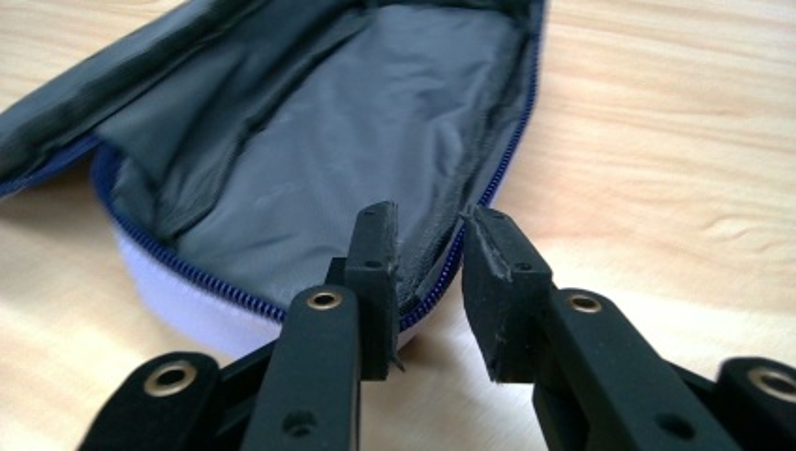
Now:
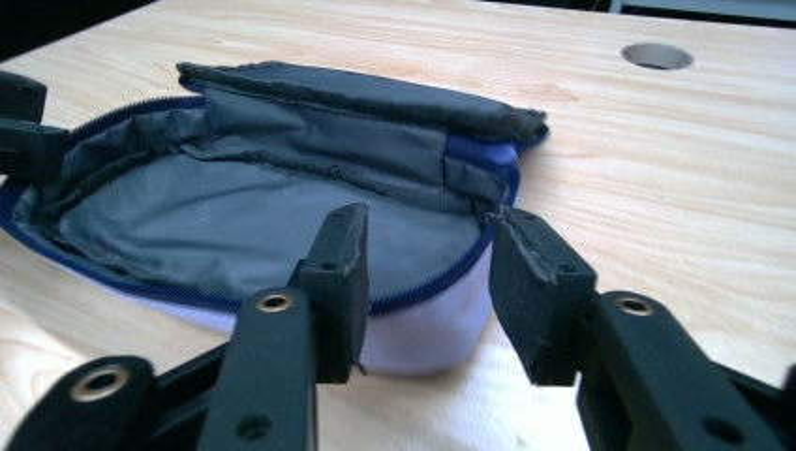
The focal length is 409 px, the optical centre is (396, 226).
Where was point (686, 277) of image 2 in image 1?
[577, 185]
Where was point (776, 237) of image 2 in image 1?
[671, 143]
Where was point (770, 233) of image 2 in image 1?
[666, 139]
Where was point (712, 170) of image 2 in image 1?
[619, 77]
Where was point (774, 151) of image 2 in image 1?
[681, 58]
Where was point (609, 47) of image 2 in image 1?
out of view
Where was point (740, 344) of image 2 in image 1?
[621, 250]
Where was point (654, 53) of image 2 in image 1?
out of view
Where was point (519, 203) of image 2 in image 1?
hidden
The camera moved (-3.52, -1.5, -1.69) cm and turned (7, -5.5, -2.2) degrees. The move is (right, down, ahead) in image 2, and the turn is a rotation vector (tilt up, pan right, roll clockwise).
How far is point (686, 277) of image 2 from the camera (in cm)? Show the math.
In image 1: (577, 185)
Lens distortion: small
Without the rotation = (577, 185) rotated by (-7, 5.5, 2.2) degrees = (626, 242)
Disparity in x = 626 - 686 = -60 px
Pixels from centre = 626 - 396 = 230 px
Depth = (focal length · move right - pixels from centre · move ahead) / disparity = (409 · (-3.52) - 230 · (-1.69)) / (-60) = (-1439.68 - (-388.7)) / (-60) = -1050.98 / (-60) = 17.5 cm
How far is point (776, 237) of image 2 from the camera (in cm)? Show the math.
In image 1: (671, 143)
Lens distortion: small
Without the rotation = (671, 143) rotated by (-7, 5.5, 2.2) degrees = (729, 202)
Disparity in x = 729 - 776 = -47 px
Pixels from centre = 729 - 396 = 333 px
Depth = (focal length · move right - pixels from centre · move ahead) / disparity = (409 · (-3.52) - 333 · (-1.69)) / (-47) = (-1439.68 - (-562.77)) / (-47) = -876.91 / (-47) = 18.7 cm
